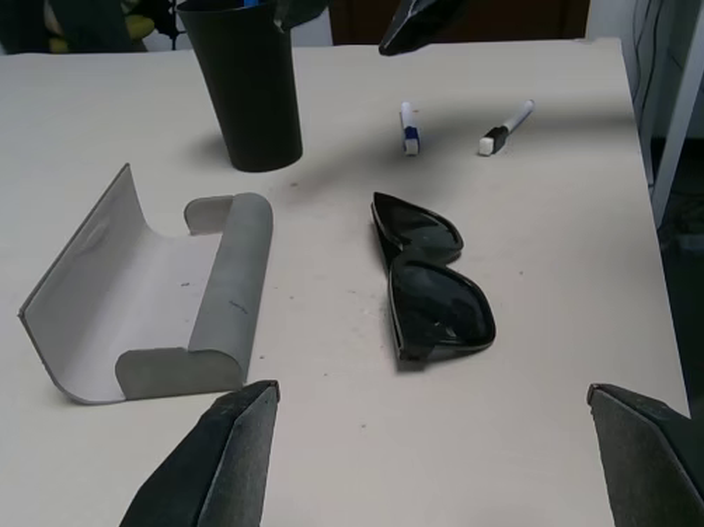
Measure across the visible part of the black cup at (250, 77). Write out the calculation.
True size ≈ 6.2 cm
Opposite edges: (209, 92), (291, 63)
Size in the image = √((291 − 209)² + (92 − 63)²) = 87 px
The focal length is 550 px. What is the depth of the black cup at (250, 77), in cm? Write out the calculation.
Distance from the camera = focal length × true size ÷ size in the image = 550 × 6.2 ÷ 87 = 39.2 cm
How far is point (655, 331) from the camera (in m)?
0.247
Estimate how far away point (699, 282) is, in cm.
139.5
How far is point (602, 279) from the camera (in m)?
0.282
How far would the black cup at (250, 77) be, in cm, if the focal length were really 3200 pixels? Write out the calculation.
Distance from the camera = focal length × true size ÷ size in the image = 3200 × 6.2 ÷ 87 = 228.0 cm
